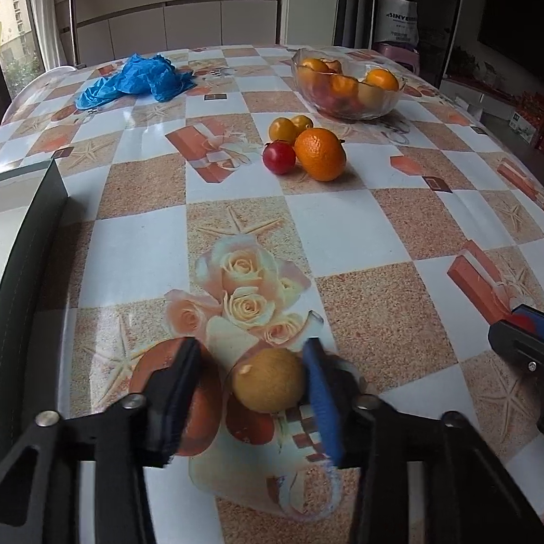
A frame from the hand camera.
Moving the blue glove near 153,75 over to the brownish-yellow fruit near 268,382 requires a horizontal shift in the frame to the right.
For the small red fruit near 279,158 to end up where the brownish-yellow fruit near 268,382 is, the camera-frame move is 1.2 centimetres left, 11.4 centimetres down and 9.0 centimetres back.
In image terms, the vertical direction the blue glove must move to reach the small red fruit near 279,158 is down.
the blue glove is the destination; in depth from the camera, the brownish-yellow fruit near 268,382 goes farther
